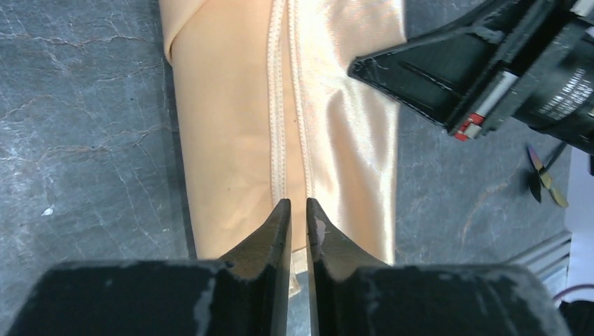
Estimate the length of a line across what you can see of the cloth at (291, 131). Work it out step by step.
Actual span ≈ 15.5 cm
Edges: (181, 131), (396, 131)
Span in the image = 396 - 181 = 215 px
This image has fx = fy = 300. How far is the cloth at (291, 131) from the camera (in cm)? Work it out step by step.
Depth = focal length * actual span / span in the image = 300 * 15.5 / 215 = 21.6 cm
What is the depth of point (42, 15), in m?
0.145
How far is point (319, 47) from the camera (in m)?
0.215
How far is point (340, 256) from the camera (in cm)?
8.1
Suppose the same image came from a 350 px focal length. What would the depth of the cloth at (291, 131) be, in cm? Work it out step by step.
Depth = focal length * actual span / span in the image = 350 * 15.5 / 215 = 25.2 cm
